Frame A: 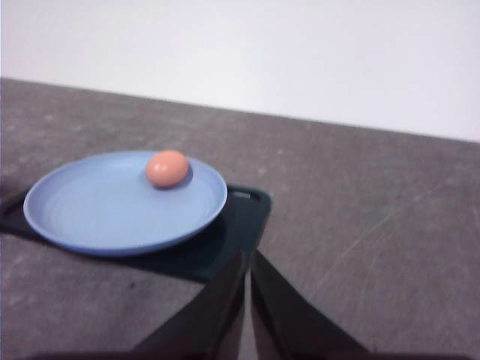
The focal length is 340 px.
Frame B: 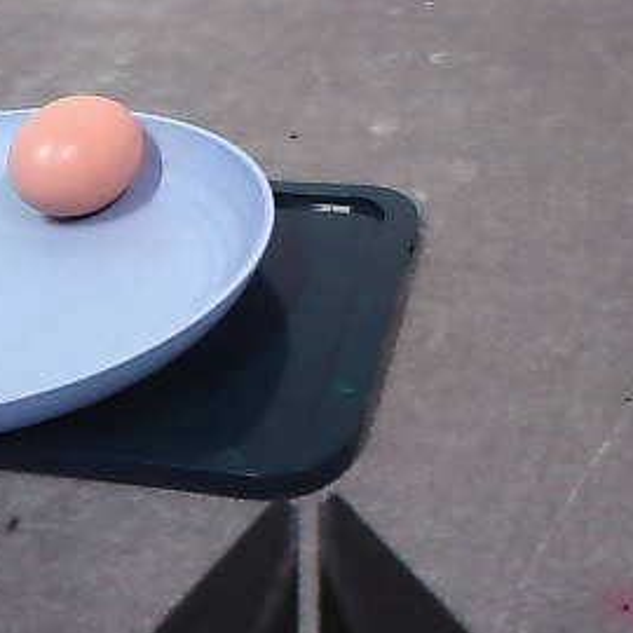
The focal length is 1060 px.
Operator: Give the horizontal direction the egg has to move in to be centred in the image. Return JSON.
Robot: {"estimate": "right"}
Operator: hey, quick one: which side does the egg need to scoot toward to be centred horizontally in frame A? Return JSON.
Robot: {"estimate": "right"}
